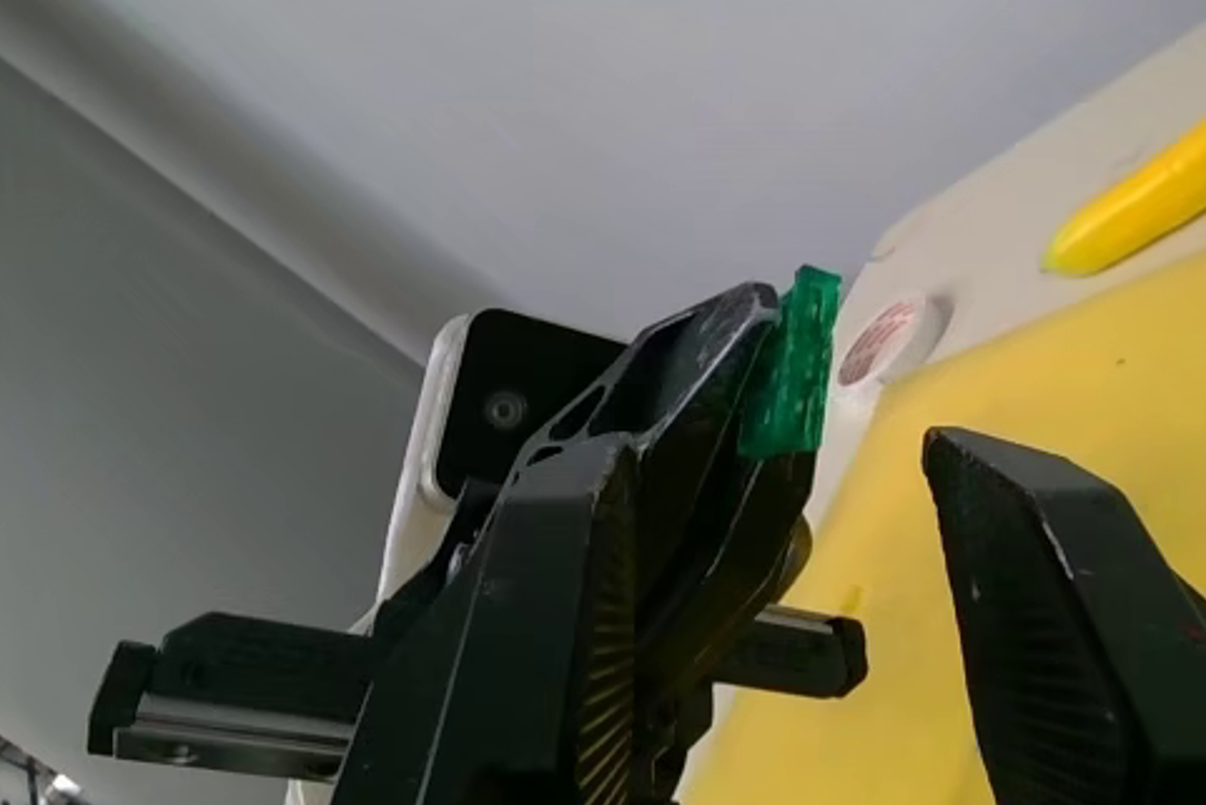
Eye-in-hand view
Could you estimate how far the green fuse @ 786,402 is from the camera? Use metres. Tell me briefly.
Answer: Along the camera's viewing axis, the green fuse @ 786,402 is 0.100 metres out.
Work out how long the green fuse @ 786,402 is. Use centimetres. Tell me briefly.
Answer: Taking its longest dimension, the green fuse @ 786,402 measures about 1.9 centimetres.
